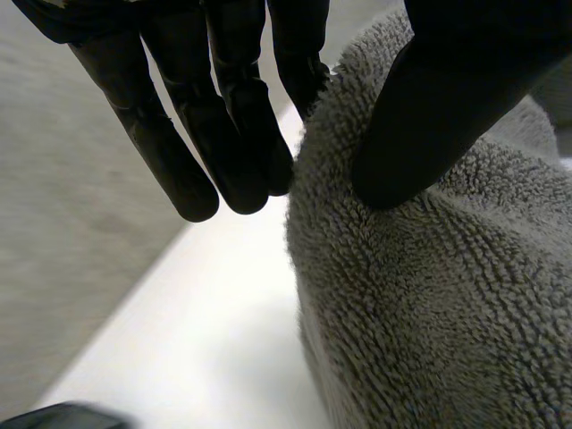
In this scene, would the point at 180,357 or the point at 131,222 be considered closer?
the point at 180,357

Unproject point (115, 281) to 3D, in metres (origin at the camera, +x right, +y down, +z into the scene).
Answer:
(-0.278, 0.104, 0.568)

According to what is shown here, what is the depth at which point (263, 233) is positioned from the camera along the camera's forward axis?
1.680ft

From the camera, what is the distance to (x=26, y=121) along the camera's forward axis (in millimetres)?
489

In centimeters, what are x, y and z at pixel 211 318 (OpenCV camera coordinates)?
(-9.1, 12.2, 42.2)

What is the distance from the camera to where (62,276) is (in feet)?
1.697

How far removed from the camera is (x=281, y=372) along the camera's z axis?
33.1cm

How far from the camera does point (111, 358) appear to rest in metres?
0.452

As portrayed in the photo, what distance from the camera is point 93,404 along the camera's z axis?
0.400 m

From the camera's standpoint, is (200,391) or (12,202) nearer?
(200,391)

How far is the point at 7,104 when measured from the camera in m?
0.475

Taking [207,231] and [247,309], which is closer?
[247,309]

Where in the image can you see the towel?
(429, 313)

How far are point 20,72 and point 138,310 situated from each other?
0.372m

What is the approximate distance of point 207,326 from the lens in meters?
0.413

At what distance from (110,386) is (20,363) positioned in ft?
0.583

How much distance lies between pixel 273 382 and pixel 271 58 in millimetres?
695

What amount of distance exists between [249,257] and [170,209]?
0.230 meters
